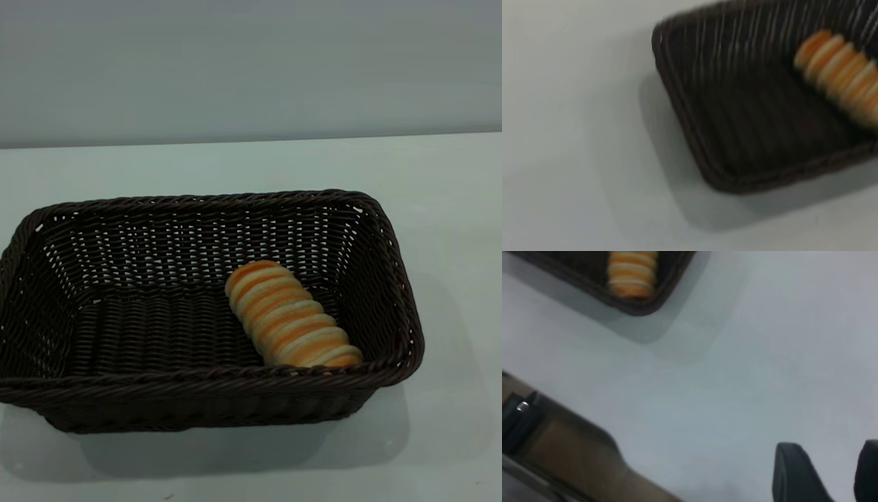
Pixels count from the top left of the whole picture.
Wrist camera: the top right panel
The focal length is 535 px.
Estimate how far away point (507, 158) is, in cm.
57.5
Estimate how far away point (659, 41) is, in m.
0.522
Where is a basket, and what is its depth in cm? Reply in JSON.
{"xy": [739, 86], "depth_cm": 60.7}
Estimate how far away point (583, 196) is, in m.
0.560
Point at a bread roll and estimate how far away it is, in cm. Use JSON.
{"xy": [855, 80], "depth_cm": 56.4}
